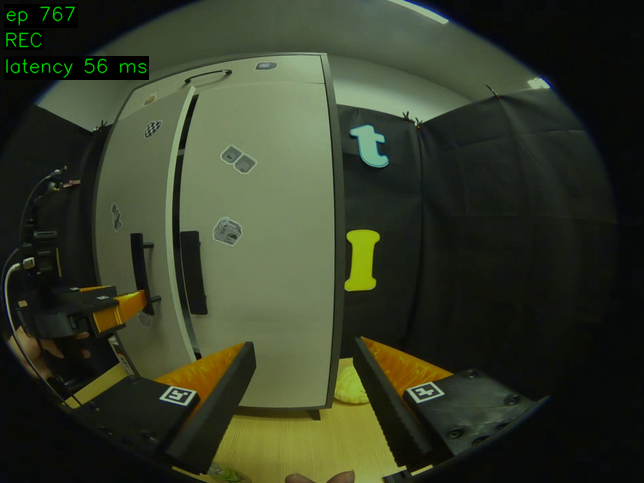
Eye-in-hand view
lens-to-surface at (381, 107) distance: 99 cm
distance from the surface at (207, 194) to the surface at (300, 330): 30 cm
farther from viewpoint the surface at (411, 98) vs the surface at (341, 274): The surface at (411, 98)
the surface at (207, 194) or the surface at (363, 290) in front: The surface at (207, 194)
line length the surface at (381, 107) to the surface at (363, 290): 115 cm
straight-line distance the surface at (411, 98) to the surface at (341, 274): 146 cm
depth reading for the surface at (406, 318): 106 cm
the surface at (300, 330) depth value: 34 cm
